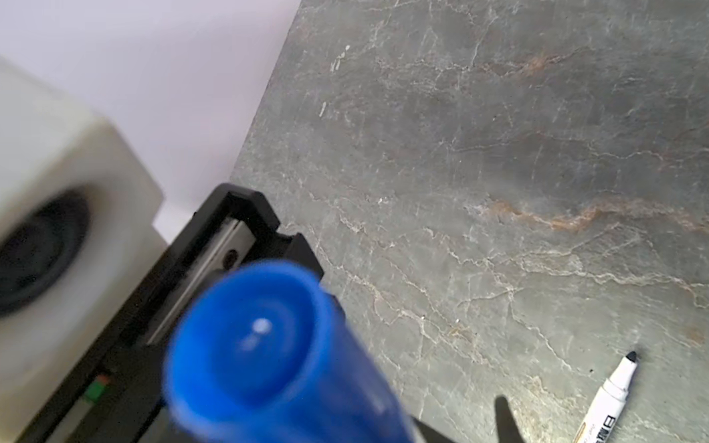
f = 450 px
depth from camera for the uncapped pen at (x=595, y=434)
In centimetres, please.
21.5
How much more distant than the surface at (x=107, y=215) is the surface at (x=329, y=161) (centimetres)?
41.8
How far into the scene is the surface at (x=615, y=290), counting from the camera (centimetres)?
23.0
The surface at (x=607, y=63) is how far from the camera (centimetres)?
25.5
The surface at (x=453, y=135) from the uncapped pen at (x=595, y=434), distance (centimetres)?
21.7
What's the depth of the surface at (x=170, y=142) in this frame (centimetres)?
66.3
